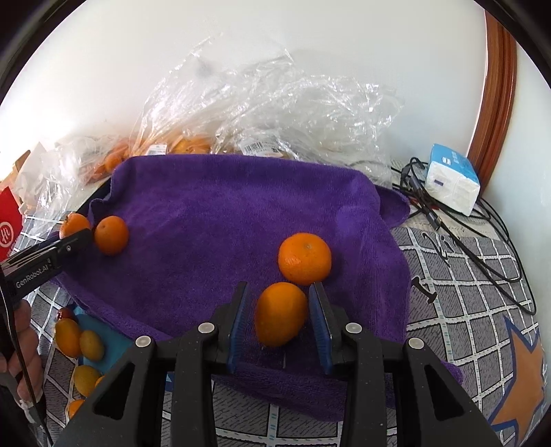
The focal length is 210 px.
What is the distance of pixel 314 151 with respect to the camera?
0.260 m

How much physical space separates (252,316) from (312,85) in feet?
0.936

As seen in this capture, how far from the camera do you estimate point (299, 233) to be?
0.156 metres

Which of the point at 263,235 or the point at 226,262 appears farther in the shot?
the point at 263,235

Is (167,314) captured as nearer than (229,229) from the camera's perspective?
Yes

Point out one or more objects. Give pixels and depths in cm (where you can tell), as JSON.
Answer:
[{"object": "blue-white box", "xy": [450, 178], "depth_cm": 22.2}, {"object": "neighbour", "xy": [111, 234], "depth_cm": 15.7}, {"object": "round orange", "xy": [304, 258], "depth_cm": 14.3}, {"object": "towel", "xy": [213, 214], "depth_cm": 21.1}, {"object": "oval orange", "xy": [281, 313], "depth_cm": 10.7}, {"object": "blue tray", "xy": [103, 330]}]

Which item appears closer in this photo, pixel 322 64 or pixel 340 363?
pixel 340 363

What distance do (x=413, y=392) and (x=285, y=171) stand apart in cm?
22.4

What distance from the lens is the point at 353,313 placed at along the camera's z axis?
12.7 centimetres

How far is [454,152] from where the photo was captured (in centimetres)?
27.1

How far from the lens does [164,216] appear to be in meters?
0.209

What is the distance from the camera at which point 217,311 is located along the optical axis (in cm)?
8.9

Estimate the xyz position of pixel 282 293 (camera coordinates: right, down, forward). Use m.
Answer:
(0.001, 0.033, 0.114)

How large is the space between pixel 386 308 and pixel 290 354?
0.220ft

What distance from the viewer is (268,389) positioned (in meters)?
0.083

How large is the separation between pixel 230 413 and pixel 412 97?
49.2 centimetres

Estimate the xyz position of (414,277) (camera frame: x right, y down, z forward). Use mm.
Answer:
(120, 38, 158)

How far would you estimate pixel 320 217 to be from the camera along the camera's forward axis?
0.689ft
